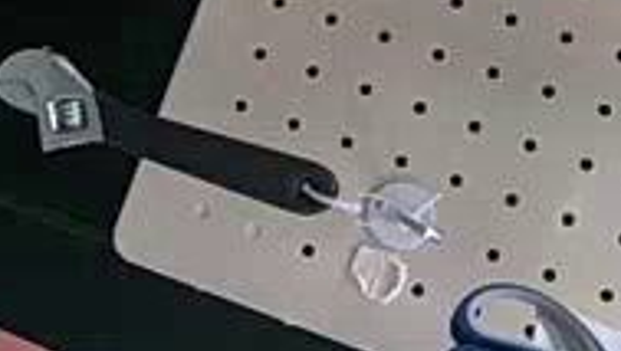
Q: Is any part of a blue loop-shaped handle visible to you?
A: Yes, near the bottom edge.
Q: Camera-to-point (248, 21) range? No need to be exact.
A: About 0.37 m.
Q: What depth would a depth sensor at the camera report for point (215, 60)? No need to be exact.
A: About 0.37 m.
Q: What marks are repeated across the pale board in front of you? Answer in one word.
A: Holes
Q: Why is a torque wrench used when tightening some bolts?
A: It lets the user tighten a bolt to a set torque, so it is neither too loose nor too tight.
Q: whether the wrench near (205, 155) is farther from the viewer than point (471, 260)
Write 1 for yes and 0 for no.
A: 0
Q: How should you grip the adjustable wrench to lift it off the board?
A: Firmly, around the middle of its handle.
